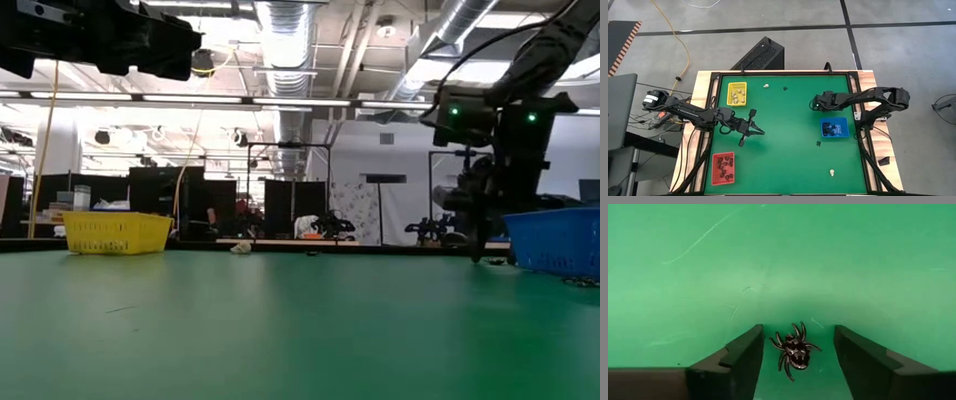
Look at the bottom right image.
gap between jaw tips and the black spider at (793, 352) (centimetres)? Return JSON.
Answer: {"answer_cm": 1.3}
